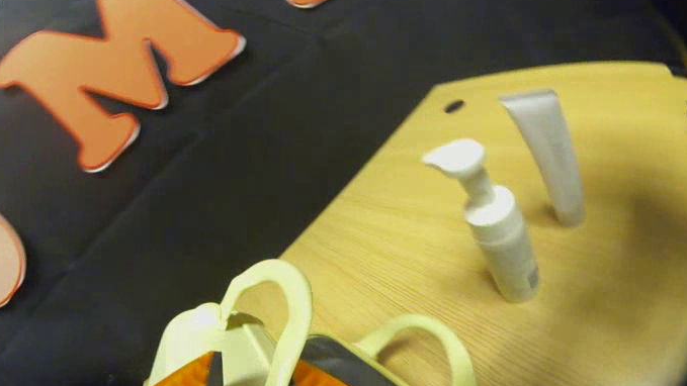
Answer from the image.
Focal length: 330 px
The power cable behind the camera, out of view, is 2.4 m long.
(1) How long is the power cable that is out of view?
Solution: 2.4 m
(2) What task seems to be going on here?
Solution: The gripper seems to be near a wooden table to handle the toiletry containers on it.
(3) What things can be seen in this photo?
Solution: A pump bottle, a tube, a wooden tabletop, a dark cloth with cut-out letters or shapes, and a pale gripper with looped fingers.
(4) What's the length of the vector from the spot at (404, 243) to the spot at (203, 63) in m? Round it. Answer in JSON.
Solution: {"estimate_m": 0.49}
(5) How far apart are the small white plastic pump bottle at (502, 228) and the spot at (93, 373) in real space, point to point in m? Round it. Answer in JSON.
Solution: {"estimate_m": 0.83}
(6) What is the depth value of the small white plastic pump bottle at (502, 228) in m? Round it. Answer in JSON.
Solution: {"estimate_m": 0.24}
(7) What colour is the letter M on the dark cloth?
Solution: Orange
